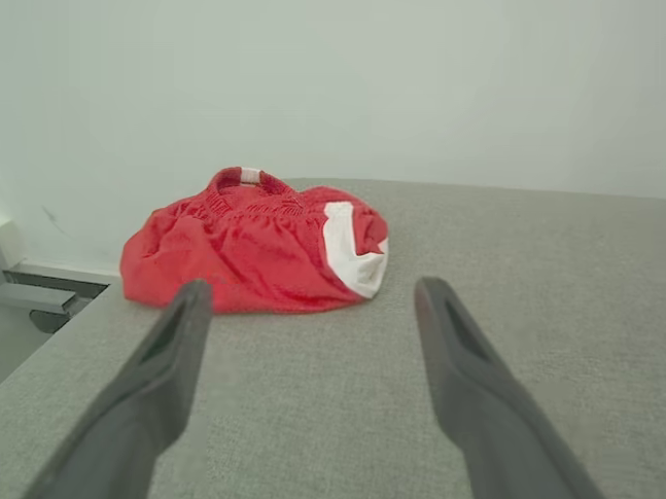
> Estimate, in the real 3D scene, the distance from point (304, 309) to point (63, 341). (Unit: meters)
0.172
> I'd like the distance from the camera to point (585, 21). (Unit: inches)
22.7
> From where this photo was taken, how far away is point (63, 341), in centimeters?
33.3
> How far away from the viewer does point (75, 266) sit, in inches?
36.1
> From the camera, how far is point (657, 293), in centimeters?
31.7
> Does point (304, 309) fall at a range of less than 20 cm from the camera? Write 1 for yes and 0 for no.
0
